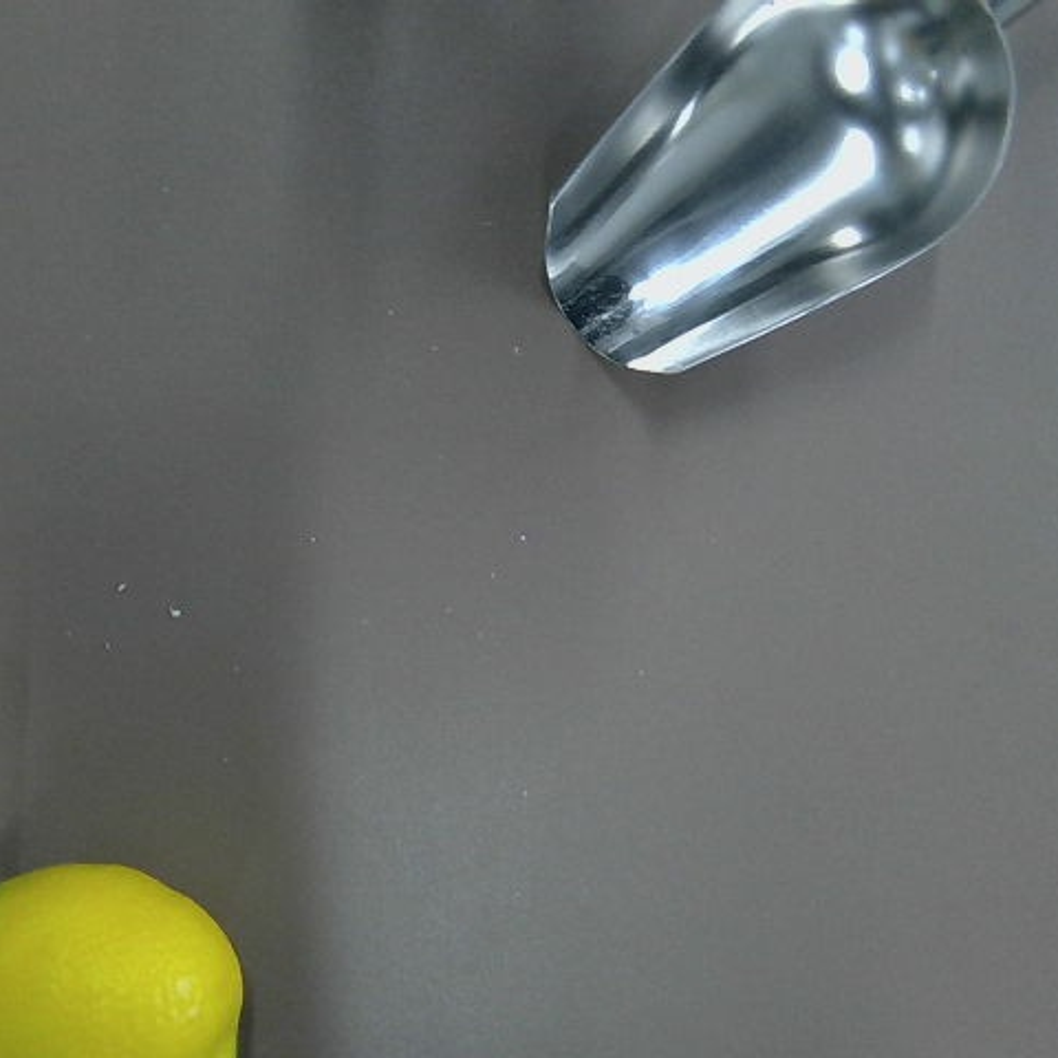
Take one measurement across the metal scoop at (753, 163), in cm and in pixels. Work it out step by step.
True span ≈ 15.0 cm
Opposite edges: (547, 267), (1004, 38)
Apparent span = √((1004 − 547)² + (267 − 38)²) = 511 px
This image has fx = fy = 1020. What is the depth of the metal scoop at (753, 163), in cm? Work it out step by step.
Depth = focal length × true span / apparent span = 1020 × 15.0 / 511 = 29.9 cm
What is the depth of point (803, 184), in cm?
31.8
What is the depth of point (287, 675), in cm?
34.4
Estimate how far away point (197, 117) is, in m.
0.336
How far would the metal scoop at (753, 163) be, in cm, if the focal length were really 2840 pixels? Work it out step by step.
Depth = focal length × true span / apparent span = 2840 × 15.0 / 511 = 83.4 cm
